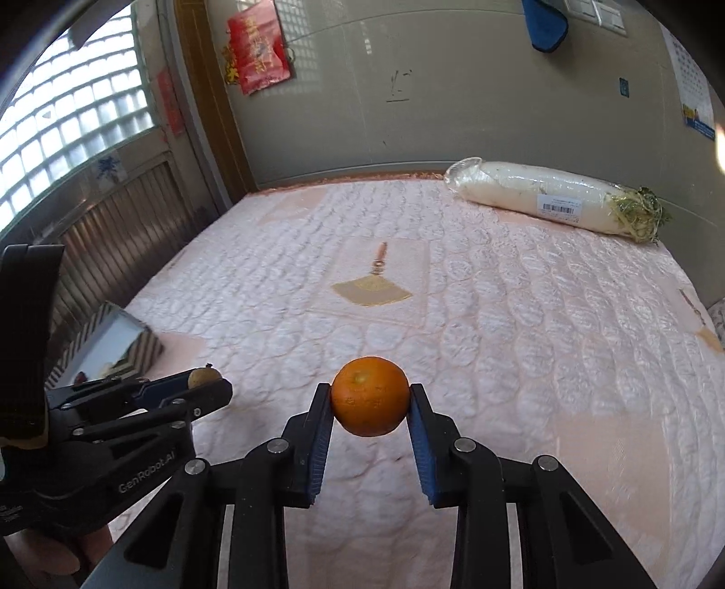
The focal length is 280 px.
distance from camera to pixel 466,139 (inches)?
approximately 19.8 inches
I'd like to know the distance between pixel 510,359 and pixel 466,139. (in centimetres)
approximately 56.3 centimetres
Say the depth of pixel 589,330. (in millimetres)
approximately 173 millimetres
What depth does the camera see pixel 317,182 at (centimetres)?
approximately 54.7 centimetres
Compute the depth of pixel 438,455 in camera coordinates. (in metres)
approximately 0.075 metres
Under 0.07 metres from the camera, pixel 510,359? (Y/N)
N
